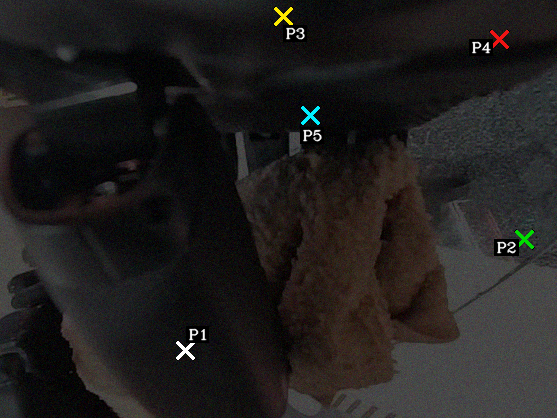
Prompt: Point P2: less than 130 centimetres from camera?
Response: Yes.

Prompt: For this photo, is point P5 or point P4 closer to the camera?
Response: Point P4.

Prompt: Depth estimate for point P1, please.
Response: About 7.2 centimetres.

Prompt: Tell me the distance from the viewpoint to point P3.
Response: About 4.9 centimetres.

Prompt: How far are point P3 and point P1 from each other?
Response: About 6.1 centimetres.

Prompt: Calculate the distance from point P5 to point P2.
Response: About 72.0 centimetres.

